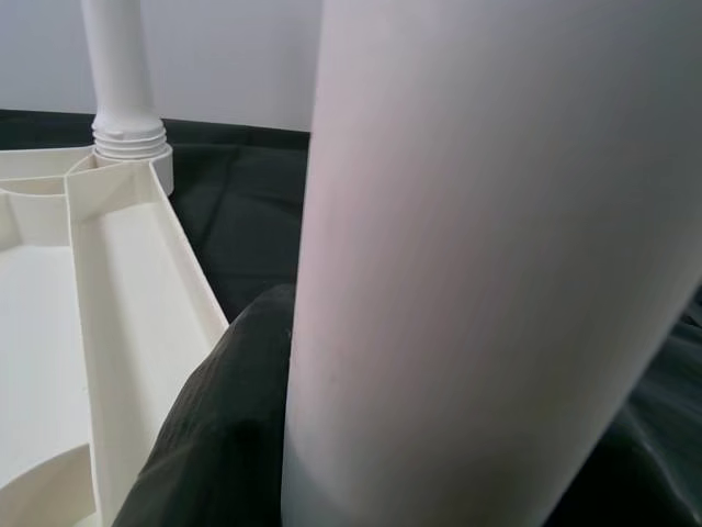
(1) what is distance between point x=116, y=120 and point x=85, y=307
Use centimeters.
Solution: ~16.0 cm
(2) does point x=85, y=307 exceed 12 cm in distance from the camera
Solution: yep
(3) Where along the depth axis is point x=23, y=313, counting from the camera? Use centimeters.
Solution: Around 25.9 cm.
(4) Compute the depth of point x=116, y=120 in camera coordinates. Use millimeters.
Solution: Its depth is about 329 mm.
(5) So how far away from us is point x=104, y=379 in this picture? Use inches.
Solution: It's roughly 8.4 in from the lens.
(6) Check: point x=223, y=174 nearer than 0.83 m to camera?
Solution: yep
